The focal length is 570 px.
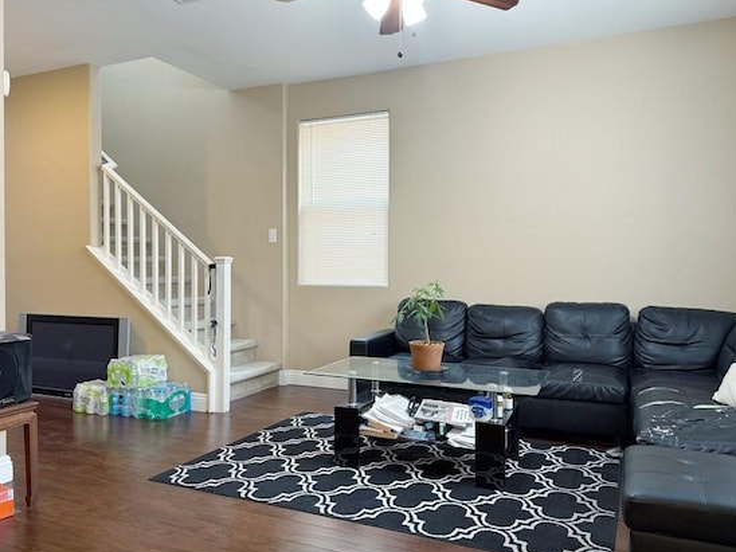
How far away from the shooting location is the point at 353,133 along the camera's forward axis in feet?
17.2

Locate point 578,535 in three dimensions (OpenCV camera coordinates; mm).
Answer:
(879, 1085, 2432)

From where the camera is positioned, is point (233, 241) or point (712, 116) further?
point (233, 241)

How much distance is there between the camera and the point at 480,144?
4.75 m

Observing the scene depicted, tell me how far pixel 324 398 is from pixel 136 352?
64.0 inches

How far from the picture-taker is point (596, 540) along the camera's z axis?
2391 millimetres

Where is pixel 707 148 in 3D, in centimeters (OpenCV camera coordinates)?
(239, -90, 409)

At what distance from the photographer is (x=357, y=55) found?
15.3 ft

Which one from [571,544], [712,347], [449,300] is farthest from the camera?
[449,300]

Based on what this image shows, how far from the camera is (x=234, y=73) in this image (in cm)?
509

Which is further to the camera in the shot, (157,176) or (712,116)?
(157,176)

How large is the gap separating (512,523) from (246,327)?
3662 millimetres

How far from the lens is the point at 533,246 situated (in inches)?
181

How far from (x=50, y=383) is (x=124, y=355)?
0.82 m

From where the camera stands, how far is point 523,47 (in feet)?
14.9

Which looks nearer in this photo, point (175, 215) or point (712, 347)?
point (712, 347)

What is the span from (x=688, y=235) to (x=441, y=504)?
2.78m

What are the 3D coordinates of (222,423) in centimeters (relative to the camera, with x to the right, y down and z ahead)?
(-104, 105, 408)

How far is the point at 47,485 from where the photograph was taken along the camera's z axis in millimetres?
2898

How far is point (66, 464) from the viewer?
3.21 metres

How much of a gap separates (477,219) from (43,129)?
3935 millimetres

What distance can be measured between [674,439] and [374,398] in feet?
5.37

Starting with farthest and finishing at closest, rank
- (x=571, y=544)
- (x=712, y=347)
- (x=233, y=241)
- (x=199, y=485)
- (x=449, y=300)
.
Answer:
1. (x=233, y=241)
2. (x=449, y=300)
3. (x=712, y=347)
4. (x=199, y=485)
5. (x=571, y=544)
